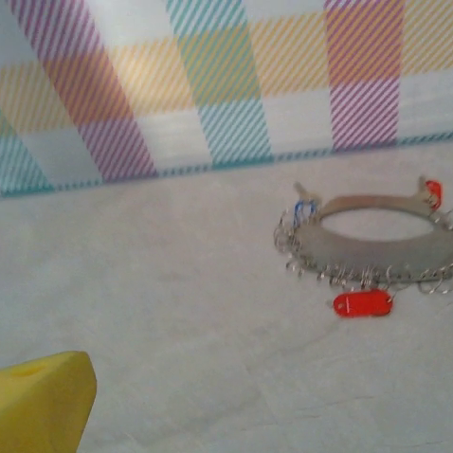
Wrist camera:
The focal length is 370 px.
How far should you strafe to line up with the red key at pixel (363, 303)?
7.4 cm right

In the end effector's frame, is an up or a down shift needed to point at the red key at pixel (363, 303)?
down

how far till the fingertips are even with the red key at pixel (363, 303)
18.6 cm

